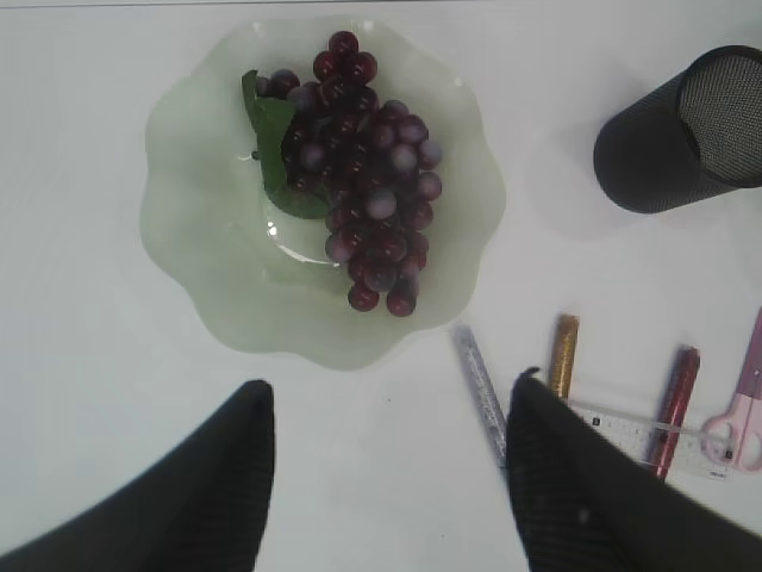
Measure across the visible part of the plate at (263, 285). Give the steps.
True span ≈ 21.4 cm
Edge pixels: (148, 178), (505, 203)
Apparent span = √((505 − 148)² + (203 − 178)²) = 358 px
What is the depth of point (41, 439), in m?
0.377
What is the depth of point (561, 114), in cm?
43.0
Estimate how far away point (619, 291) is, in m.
0.424
